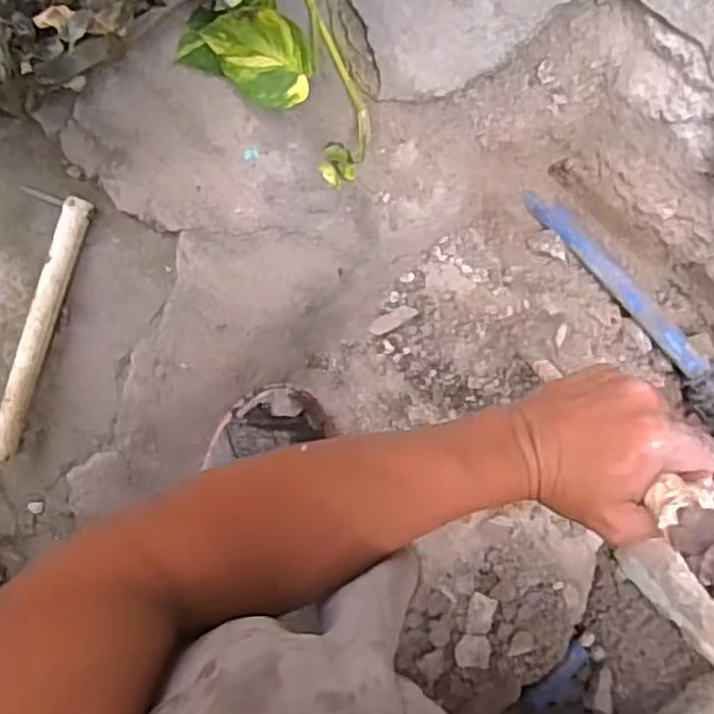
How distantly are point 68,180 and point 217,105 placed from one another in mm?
134

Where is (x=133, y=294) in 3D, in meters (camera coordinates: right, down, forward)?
(-0.178, -0.050, 0.552)

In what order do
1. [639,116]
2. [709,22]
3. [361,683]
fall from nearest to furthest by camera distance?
[361,683] < [709,22] < [639,116]

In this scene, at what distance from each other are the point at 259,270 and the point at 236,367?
0.265ft

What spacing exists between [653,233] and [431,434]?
1.096 ft

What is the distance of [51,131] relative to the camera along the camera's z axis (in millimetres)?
539

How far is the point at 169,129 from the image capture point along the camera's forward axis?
21.03 inches

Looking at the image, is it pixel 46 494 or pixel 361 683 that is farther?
pixel 46 494

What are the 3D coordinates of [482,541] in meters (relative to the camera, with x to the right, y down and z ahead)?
(0.104, 0.154, 0.606)

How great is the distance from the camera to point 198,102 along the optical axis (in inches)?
20.97

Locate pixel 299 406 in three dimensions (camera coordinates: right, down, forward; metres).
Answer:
(-0.046, 0.038, 0.553)

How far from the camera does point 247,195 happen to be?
1.775 ft

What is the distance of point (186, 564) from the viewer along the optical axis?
274mm

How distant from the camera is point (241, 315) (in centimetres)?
55.8

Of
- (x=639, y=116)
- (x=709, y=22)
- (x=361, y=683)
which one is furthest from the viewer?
(x=639, y=116)

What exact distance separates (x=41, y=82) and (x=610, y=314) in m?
0.495

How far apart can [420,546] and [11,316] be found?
0.389 m

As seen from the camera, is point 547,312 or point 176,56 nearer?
point 176,56

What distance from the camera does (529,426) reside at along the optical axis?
42.7cm

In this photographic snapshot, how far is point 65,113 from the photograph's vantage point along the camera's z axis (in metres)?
0.537

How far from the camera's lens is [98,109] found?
21.14 inches

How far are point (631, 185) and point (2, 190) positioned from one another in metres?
0.509
